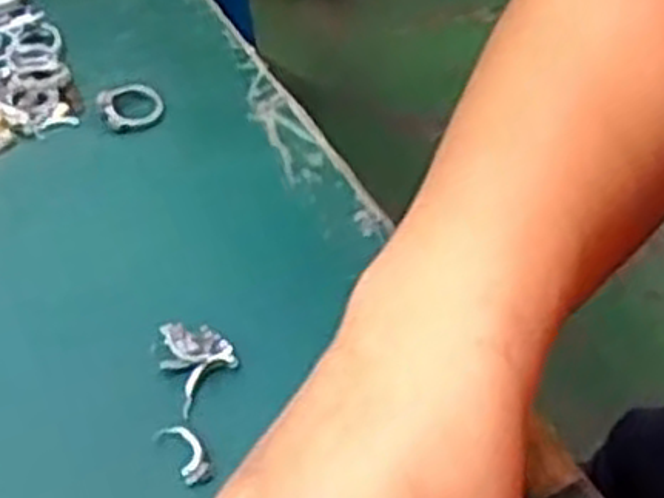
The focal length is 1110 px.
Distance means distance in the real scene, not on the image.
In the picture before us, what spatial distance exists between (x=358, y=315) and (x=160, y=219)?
0.15m

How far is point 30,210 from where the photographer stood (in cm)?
41.7

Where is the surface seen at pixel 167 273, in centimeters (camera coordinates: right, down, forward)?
(-5.7, 0.8, 39.2)

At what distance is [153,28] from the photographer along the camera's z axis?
1.560 feet

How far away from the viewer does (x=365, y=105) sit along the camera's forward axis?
4.674ft

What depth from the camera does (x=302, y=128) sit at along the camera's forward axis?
42.5 cm

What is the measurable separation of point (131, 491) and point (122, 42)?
0.685ft

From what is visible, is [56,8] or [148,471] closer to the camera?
[148,471]

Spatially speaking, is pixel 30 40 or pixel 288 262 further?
pixel 30 40

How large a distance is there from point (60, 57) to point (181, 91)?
0.05 metres

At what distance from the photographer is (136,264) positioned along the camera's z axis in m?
0.40

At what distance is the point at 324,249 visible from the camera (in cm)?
39.5

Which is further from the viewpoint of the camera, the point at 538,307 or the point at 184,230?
the point at 184,230

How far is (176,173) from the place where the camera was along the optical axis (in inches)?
16.60

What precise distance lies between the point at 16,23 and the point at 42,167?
8.2cm

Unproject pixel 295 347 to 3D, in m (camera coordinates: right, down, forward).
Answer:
(-0.012, 0.032, 0.368)

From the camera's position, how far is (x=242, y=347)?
368 mm

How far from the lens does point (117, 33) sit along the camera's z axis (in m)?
0.48

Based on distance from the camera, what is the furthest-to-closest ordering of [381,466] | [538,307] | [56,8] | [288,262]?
[56,8], [288,262], [538,307], [381,466]

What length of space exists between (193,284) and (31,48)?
0.14m

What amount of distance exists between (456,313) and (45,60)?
0.851ft

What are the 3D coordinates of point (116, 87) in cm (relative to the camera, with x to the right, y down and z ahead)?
(-8.7, -6.5, 44.7)

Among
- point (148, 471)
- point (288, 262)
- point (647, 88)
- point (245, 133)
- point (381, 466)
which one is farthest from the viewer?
point (245, 133)
